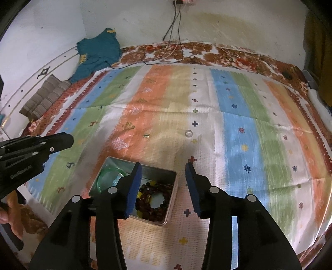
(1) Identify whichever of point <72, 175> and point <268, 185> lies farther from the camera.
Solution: Point <72, 175>
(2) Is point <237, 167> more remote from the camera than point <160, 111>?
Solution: No
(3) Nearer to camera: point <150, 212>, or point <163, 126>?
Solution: Point <150, 212>
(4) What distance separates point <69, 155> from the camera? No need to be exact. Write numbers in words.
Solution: Three hundred four millimetres
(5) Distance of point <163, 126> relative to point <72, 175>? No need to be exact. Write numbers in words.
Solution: Two hundred ninety-four millimetres
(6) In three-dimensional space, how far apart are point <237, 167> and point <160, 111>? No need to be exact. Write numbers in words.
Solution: Two hundred seventy-three millimetres
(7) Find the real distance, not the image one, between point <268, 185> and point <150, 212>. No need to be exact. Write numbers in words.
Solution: Two hundred seventy-seven millimetres
